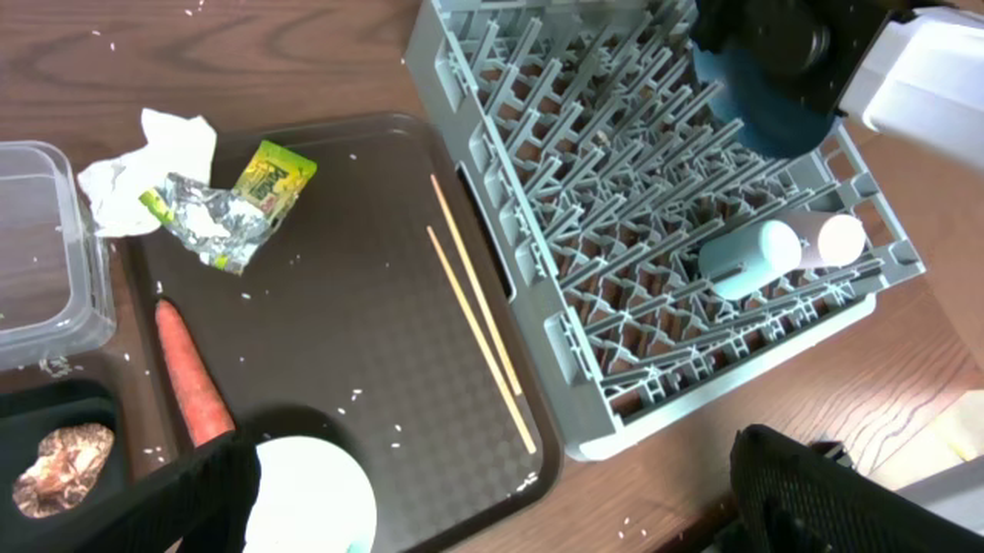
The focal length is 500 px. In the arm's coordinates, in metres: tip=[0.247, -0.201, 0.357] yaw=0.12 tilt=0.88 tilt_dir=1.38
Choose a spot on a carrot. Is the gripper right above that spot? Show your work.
Carrot: at (206, 415)
Where the gripper would land: (345, 461)
Error right in the image ≈ -0.102 m
Error up in the image ≈ 0.030 m
Image right, in the arm's axes = (cos(yaw), sin(yaw)) = (cos(0.12), sin(0.12)) = (0.993, 0.120)
Image up, in the arm's axes = (-sin(yaw), cos(yaw)) = (-0.120, 0.993)
Move = error right · image right + error up · image up = -0.102 · (0.993, 0.120) + 0.030 · (-0.120, 0.993) = (-0.105, 0.018) m
New position = tip + move = (0.247, -0.201) + (-0.105, 0.018) = (0.142, -0.183) m
Length of the move = √((-0.105)² + 0.018²) = 0.107 m
Lined up (within 0.02 m)? 0.107 ≥ 0.02, so no
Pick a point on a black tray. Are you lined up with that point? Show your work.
Black tray: at (346, 324)
Where the gripper would land: (345, 461)
Error right in the image ≈ -0.008 m
Error up in the image ≈ 0.116 m
Image right, in the arm's axes = (cos(yaw), sin(yaw)) = (cos(0.12), sin(0.12)) = (0.993, 0.120)
Image up, in the arm's axes = (-sin(yaw), cos(yaw)) = (-0.120, 0.993)
Move = error right · image right + error up · image up = -0.008 · (0.993, 0.120) + 0.116 · (-0.120, 0.993) = (-0.022, 0.114) m
New position = tip + move = (0.247, -0.201) + (-0.022, 0.114) = (0.225, -0.087) m
Length of the move = √((-0.022)² + 0.114²) = 0.116 m
Lined up (within 0.02 m)? 0.116 ≥ 0.02, so no
